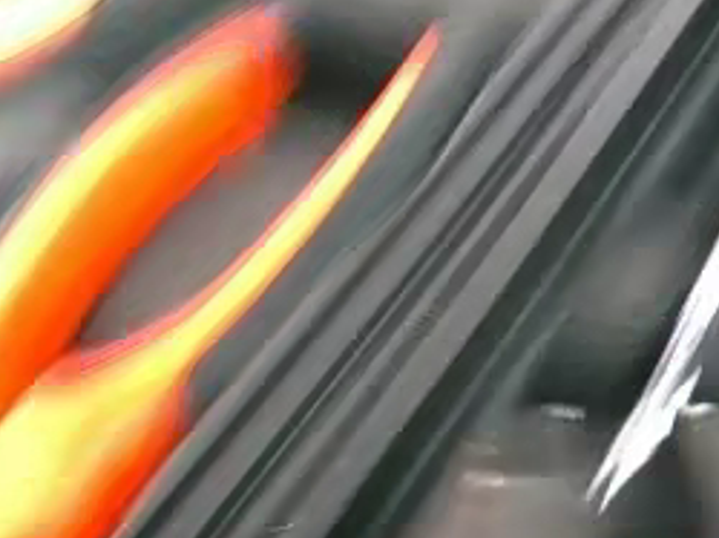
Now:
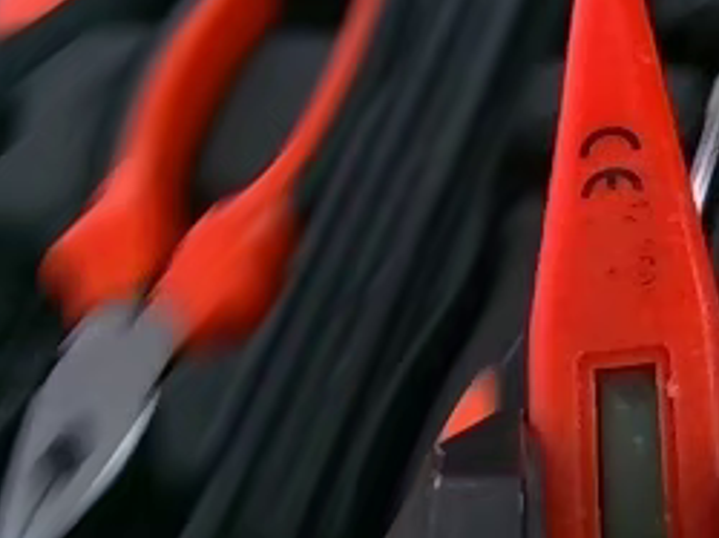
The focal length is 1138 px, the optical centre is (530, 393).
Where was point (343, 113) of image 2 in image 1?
[294, 263]
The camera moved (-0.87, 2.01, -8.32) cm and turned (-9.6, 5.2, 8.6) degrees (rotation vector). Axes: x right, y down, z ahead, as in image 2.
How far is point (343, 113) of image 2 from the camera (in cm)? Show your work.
Match in image 1: (294, 263)
Lens distortion: small
Without the rotation = (294, 263) rotated by (9.6, -5.2, -8.6) degrees = (142, 107)
Shift in x = 142 − 343 = -201 px
Pixels from centre = 142 − 530 = -388 px
Depth = (focal length × move right − pixels from centre × move ahead) / shift = (1138 × (-0.87) − (-388) × (-8.32)) / (-201) = (-990.06 − 3228.16) / (-201) = -4218.22 / (-201) = 21.0 cm
